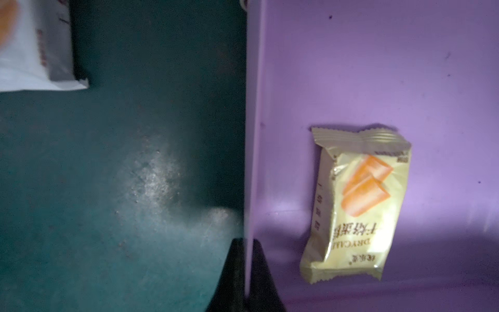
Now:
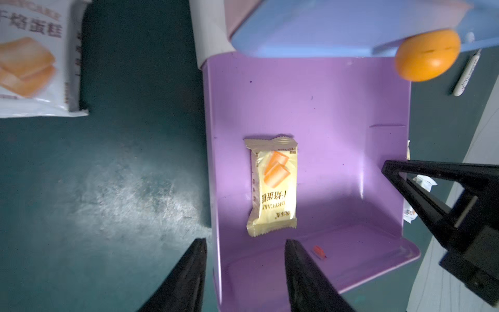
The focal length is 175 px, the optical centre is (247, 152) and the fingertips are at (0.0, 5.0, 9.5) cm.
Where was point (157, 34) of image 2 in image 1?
out of view
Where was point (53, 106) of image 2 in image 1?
[29, 72]
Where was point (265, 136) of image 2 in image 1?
[348, 125]
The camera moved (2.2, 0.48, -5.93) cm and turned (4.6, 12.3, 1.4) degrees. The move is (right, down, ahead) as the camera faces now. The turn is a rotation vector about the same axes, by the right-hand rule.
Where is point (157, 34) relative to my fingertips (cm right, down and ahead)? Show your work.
Match in image 1: out of view, so can't triangulate
Depth by eye ≈ 13.5 cm
Right of the camera ≈ -7.0 cm
Down from the camera ≈ -8.6 cm
From the fingertips = (right, down, depth) - fingertips = (-7.0, -8.6, 13.5) - (0.0, 5.0, 9.5) = (-7.0, -13.6, 4.0) cm
Would the fingertips close on that exact spot? no
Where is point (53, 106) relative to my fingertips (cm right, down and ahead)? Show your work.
Match in image 1: (29, 72)
Lens distortion: small
Without the rotation = (29, 72) rotated by (-4.6, -12.3, -1.4) degrees = (-93, 69)
Parallax in x = -93 - 53 = -146 px
Pixels from centre = -93 - 247 = -340 px
Depth = (focal length × move right - pixels from centre × move ahead) / parallax = (175 × 2.2 - (-340) × (-5.93)) / (-146) = (385 - 2016.2) / (-146) = -1631.2 / (-146) = 11.2 cm
Right of the camera = (x - centre x) × depth / focal length = (53 - 247) × 11.2 / 175 = -12.4 cm
Down from the camera = (y - centre y) × depth / focal length = (106 - 152) × 11.2 / 175 = -2.9 cm
From the fingertips = (right, down, depth) - fingertips = (-12.4, -2.9, 11.2) - (0.0, 5.0, 9.5) = (-12.4, -7.9, 1.7) cm
Would the fingertips close on that exact spot? no
